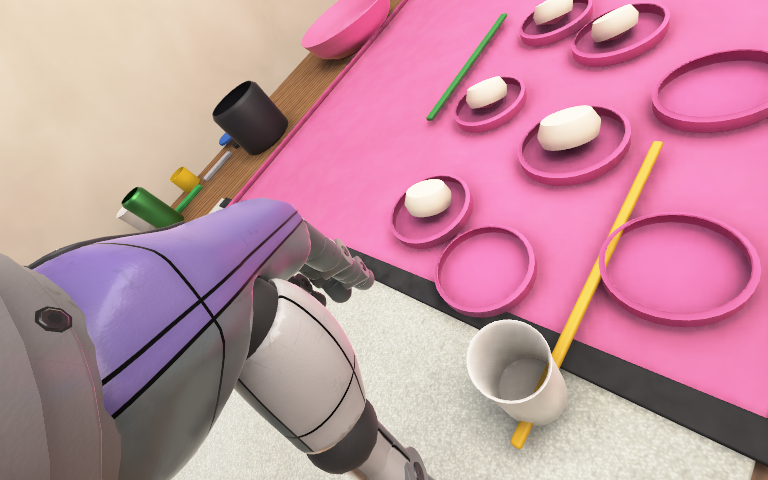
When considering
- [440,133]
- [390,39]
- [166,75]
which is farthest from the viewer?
[166,75]

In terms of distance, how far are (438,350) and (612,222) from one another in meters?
0.231

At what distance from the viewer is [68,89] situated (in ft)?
3.383

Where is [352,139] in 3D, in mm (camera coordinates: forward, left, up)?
(774, 69, 219)

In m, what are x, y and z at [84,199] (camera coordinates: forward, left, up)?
(1.113, 0.939, 0.127)

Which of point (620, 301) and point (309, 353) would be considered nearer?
point (309, 353)

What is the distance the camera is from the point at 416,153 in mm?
626

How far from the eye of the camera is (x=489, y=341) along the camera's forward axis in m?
0.303

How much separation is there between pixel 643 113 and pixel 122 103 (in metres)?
1.361

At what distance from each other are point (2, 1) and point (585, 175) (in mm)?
1416

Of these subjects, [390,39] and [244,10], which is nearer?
[390,39]

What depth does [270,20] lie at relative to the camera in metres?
1.363

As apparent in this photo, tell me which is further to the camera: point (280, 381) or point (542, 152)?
point (542, 152)

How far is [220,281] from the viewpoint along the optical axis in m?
0.073

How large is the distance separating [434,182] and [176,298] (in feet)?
1.505

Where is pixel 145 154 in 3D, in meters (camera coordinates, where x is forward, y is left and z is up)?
(1.193, 0.801, 0.287)

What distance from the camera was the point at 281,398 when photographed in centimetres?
8.5

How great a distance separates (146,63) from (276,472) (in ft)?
4.190

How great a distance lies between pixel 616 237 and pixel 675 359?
117mm

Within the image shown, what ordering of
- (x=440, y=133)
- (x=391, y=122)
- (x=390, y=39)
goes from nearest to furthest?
(x=440, y=133) < (x=391, y=122) < (x=390, y=39)

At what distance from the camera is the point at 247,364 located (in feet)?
0.268

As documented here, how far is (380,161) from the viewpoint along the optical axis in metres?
0.669

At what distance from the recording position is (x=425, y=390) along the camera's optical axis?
377 millimetres
